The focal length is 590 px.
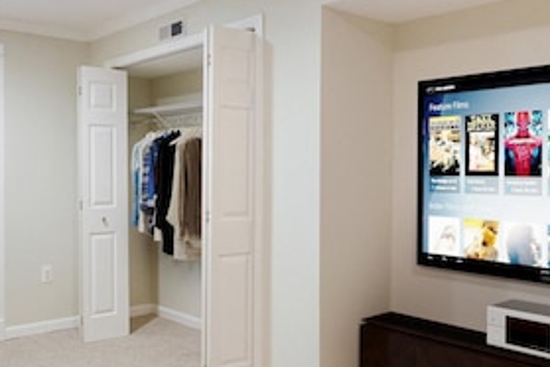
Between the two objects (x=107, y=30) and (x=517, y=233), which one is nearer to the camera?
(x=517, y=233)

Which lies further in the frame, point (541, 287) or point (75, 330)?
point (75, 330)

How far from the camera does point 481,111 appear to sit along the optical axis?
3.47 meters

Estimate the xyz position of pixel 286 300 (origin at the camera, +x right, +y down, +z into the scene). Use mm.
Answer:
(41, 676, 3544)

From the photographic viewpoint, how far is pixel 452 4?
344cm

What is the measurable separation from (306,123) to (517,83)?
1.05 meters

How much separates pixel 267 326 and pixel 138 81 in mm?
2873

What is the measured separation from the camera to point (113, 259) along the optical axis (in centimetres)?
479

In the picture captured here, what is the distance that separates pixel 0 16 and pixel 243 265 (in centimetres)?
272

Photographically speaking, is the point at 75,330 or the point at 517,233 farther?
the point at 75,330

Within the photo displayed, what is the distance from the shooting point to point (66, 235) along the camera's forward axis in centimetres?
491

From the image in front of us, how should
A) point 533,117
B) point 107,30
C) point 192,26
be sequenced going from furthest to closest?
point 107,30 > point 192,26 > point 533,117

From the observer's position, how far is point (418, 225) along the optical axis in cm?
370

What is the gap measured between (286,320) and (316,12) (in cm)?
174

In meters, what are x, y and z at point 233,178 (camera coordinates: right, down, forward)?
(-0.26, -0.03, 3.56)

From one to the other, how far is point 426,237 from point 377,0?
4.47 ft

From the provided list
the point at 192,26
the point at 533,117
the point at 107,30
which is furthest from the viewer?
the point at 107,30

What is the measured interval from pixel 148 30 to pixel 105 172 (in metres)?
1.21

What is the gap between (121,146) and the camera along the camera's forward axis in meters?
4.82

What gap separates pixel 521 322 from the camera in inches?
122

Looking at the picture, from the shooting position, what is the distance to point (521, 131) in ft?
11.0

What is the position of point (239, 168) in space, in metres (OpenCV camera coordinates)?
(-0.23, -0.09, 3.58)

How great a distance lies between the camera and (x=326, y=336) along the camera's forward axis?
3.43 m
